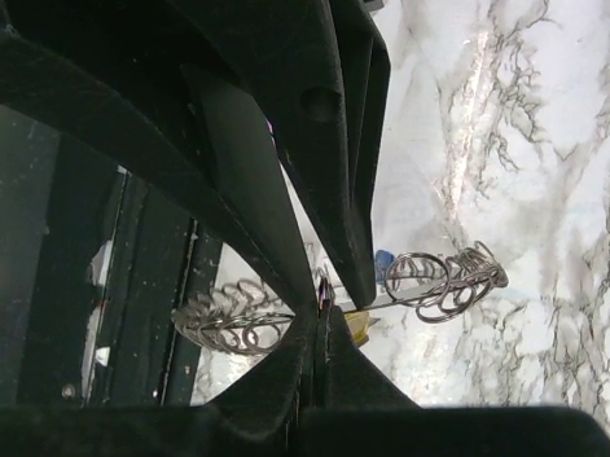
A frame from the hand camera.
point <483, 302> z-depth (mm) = 390
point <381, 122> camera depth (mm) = 162
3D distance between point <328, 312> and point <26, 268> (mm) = 391
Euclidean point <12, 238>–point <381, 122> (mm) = 399
